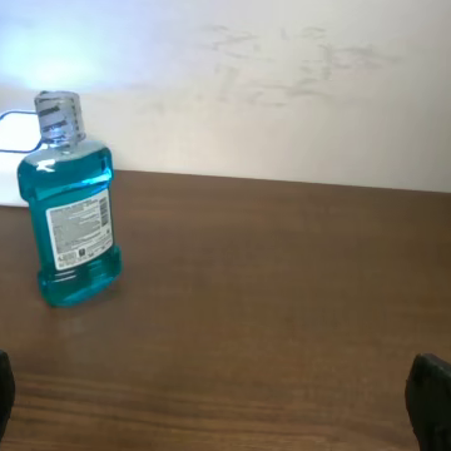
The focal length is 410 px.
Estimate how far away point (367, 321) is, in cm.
36.3
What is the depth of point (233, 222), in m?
0.511
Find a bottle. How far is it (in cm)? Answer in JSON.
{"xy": [65, 173], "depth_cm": 30.4}
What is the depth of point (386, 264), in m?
0.445
